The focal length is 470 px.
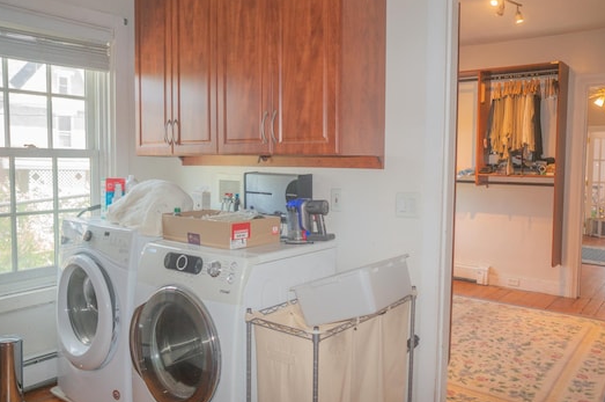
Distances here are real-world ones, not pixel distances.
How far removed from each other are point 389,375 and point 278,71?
4.62 ft

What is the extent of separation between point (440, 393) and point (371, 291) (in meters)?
0.73

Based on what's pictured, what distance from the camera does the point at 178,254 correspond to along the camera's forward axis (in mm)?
1981

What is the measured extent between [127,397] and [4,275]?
3.51ft

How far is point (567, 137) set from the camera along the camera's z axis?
4.38 metres

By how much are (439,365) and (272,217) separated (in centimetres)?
100

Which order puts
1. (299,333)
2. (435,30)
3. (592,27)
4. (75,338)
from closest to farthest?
1. (299,333)
2. (435,30)
3. (75,338)
4. (592,27)

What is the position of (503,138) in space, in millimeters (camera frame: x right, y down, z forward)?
(2001, -621, 4602)

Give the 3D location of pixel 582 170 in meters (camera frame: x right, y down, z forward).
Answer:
(2.66, -0.29, 4.37)

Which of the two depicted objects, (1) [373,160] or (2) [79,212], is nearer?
(1) [373,160]

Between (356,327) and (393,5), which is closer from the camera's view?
(356,327)

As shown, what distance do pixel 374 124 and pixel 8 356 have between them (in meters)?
2.13

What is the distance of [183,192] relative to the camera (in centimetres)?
254

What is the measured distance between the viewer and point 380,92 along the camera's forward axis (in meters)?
2.14

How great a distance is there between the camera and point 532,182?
4603mm

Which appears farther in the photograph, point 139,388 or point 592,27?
point 592,27

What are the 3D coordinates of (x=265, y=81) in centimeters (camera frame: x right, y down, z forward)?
(-17, -55, 219)

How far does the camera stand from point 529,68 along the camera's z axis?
4473mm

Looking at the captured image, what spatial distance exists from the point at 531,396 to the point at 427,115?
1.70 meters

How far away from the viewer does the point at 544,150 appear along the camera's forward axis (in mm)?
4508

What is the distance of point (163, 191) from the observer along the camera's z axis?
245 cm

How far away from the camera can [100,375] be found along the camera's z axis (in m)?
2.34

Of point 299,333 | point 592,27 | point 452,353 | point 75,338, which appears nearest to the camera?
point 299,333
